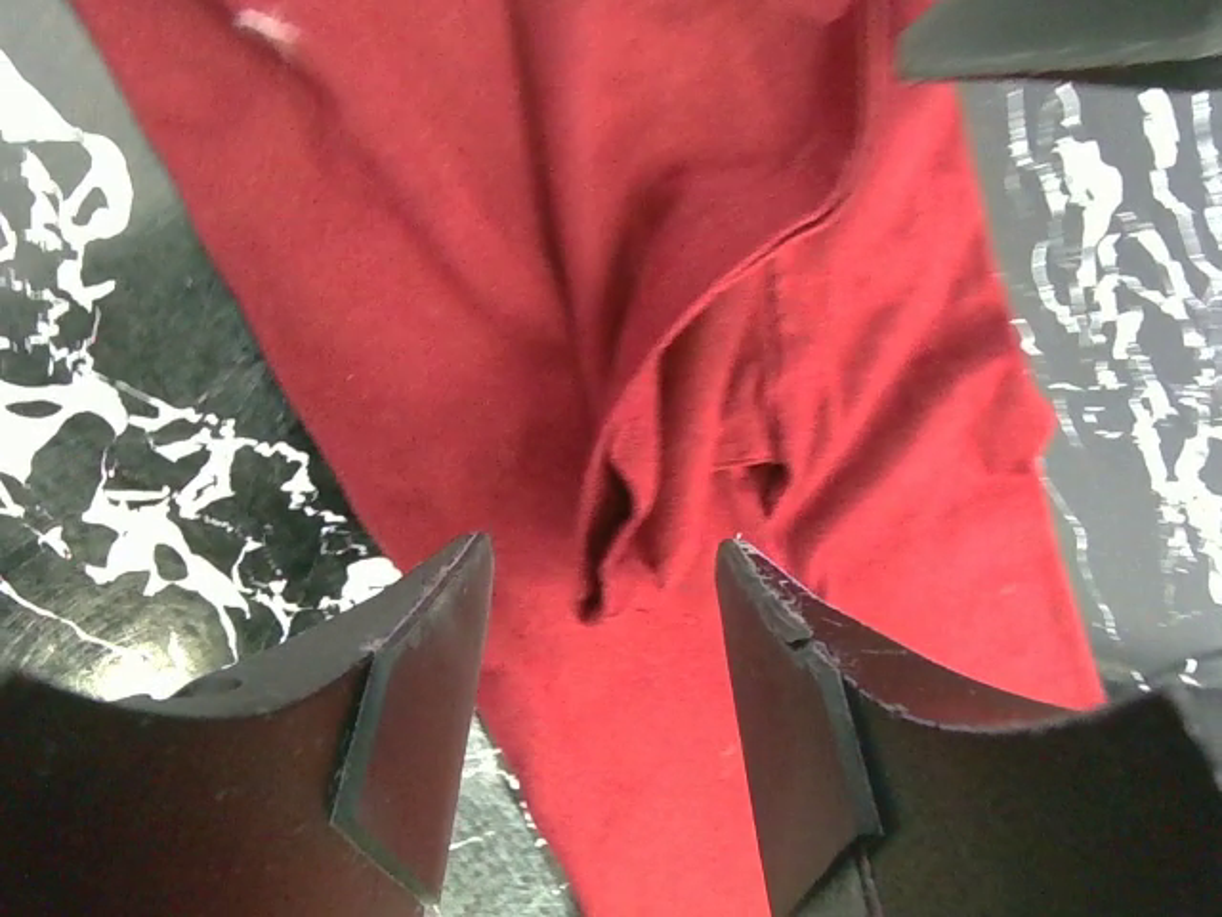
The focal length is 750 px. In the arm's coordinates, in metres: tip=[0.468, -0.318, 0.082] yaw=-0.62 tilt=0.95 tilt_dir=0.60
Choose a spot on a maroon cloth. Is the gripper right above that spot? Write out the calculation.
Maroon cloth: pixel (613, 285)
Going straight down, the gripper lands at: (518, 538)
Error right in the image ≈ 0.024 m
Error up in the image ≈ 0.068 m
Image right, in the arm's axes = (cos(yaw), sin(yaw)) = (cos(-0.62), sin(-0.62)) = (0.814, -0.581)
Image up, in the arm's axes = (-sin(yaw), cos(yaw)) = (0.581, 0.814)
Move = error right × image right + error up × image up = 0.024 × (0.814, -0.581) + 0.068 × (0.581, 0.814) = (0.059, 0.041) m
Target = tip + move = (0.468, -0.318) + (0.059, 0.041) = (0.527, -0.277) m
Length of the move = √(0.059² + 0.041²) = 0.072 m
Lined up (within 0.02 m)? 0.072 ≥ 0.02, so no
